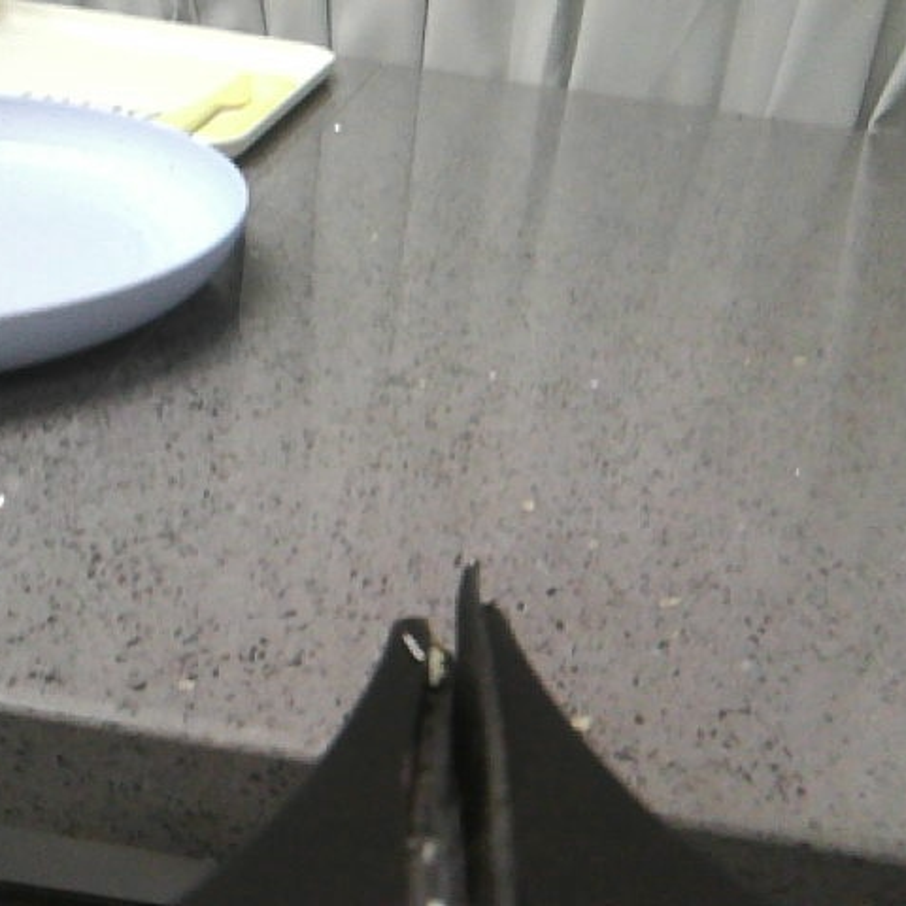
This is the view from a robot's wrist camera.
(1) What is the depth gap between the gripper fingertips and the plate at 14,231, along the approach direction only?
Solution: 10.3 inches
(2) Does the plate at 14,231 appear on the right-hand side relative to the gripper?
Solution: no
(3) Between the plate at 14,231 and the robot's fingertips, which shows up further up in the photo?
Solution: the plate at 14,231
